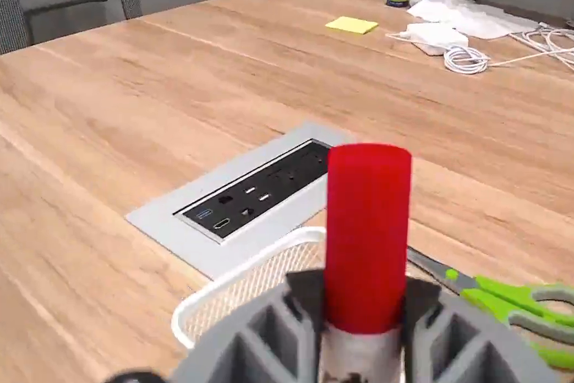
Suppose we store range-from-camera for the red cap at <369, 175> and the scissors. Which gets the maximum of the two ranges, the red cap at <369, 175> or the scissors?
The scissors.
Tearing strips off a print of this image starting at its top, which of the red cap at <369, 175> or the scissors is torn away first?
The red cap.
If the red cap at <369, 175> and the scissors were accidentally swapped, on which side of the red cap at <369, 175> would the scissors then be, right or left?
Left.
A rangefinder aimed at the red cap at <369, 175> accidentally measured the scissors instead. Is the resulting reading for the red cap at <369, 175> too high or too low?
Too high.
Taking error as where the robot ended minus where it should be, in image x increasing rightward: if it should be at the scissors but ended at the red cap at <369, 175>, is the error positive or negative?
Negative.
